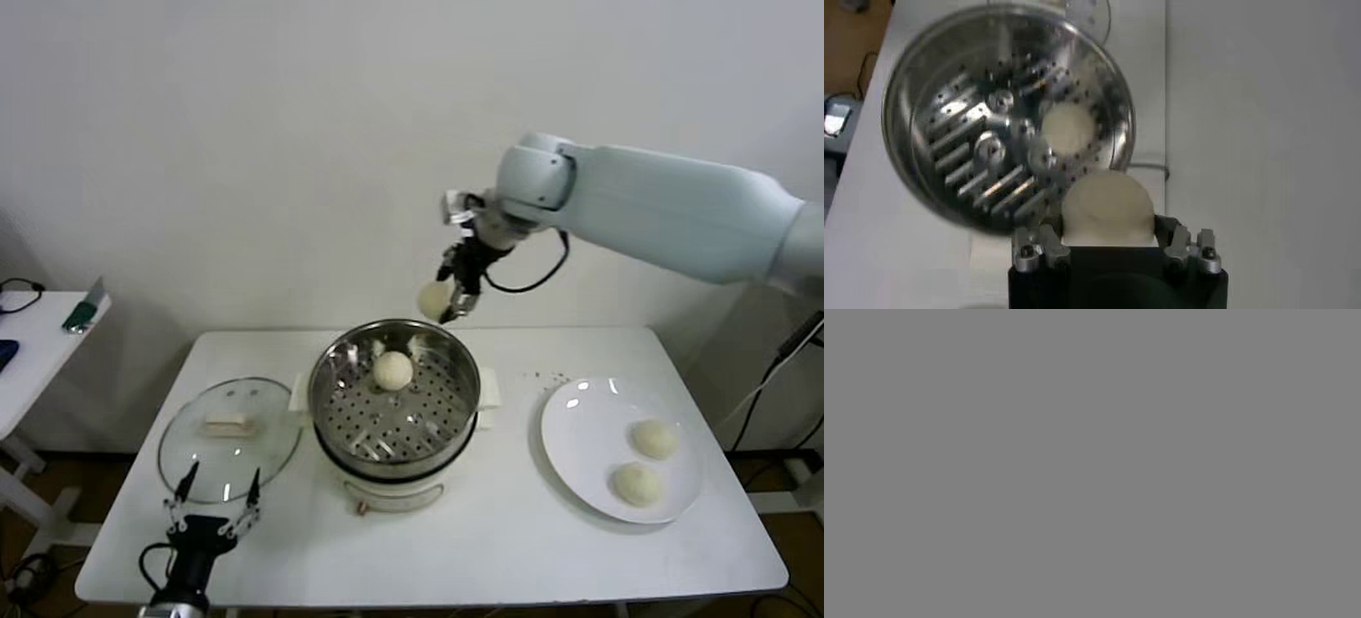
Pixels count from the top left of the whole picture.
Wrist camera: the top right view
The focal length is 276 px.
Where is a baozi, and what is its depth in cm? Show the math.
Position in the image: (1105, 210)
Edge pixels: (1061, 209), (1153, 209)
Span in pixels = 1153 - 1061 = 92 px
True span ≈ 7.7 cm
Distance from the camera = focal length * true span / span in pixels = 276 * 7.7 / 92 = 23.1 cm
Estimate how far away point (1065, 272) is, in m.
0.144
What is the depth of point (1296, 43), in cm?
83.9
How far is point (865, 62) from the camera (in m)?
1.151
